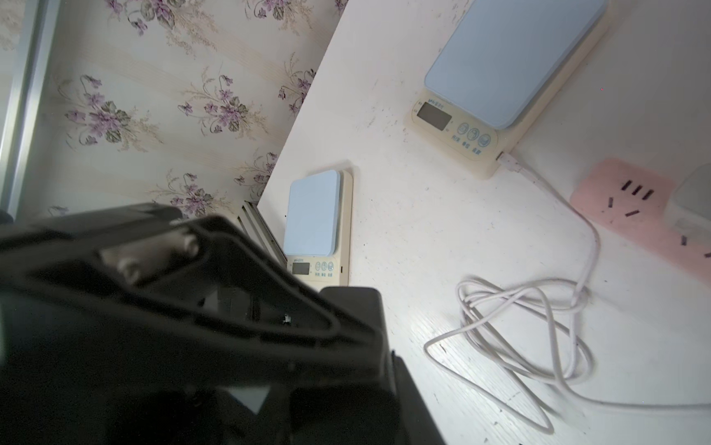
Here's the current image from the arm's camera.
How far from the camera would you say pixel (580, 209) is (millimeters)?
approximately 225 mm
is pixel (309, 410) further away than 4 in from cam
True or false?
false
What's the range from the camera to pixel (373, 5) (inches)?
approximately 18.6 in
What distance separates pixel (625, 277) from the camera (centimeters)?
approximately 22.2 cm
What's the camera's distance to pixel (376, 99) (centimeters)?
approximately 43.1 cm
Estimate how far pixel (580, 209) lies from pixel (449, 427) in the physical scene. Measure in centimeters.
approximately 22.8 cm
